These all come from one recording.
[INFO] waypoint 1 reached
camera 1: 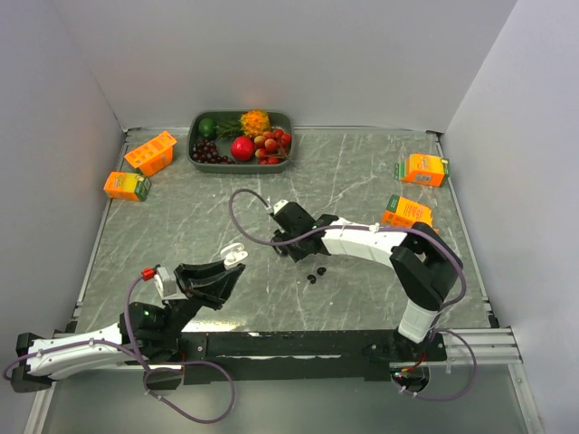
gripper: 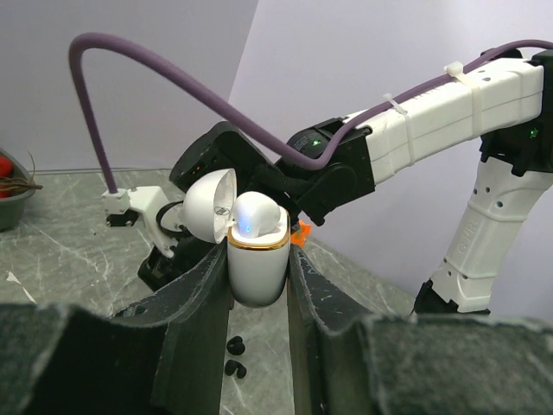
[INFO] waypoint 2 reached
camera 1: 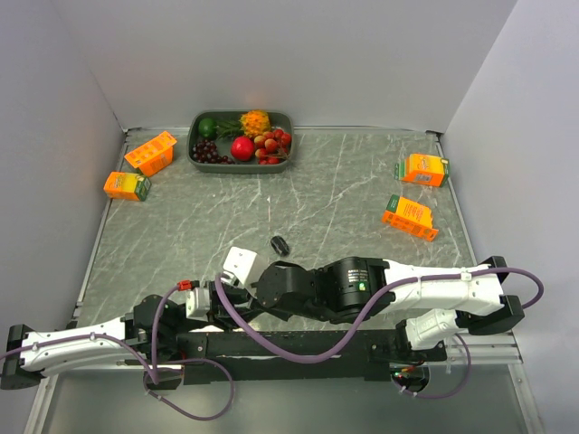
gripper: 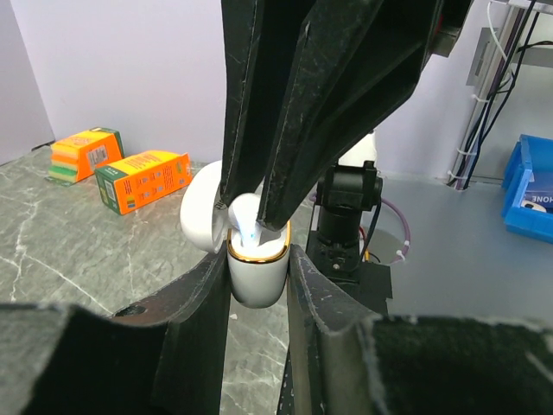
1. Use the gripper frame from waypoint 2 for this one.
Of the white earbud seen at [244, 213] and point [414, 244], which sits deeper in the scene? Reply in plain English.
Point [414, 244] is the farther one.
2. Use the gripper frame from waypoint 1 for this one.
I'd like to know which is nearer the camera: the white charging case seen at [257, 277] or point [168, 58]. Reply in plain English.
The white charging case seen at [257, 277] sits closer.
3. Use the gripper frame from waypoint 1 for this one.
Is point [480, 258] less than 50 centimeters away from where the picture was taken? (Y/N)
Y
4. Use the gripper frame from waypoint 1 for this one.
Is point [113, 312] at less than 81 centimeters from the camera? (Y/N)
Y
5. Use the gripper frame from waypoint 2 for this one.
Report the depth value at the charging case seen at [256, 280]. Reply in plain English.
Approximately 11.5 centimeters.
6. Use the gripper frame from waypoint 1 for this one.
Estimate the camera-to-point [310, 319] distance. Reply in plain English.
Somewhere near 7.0 centimeters.
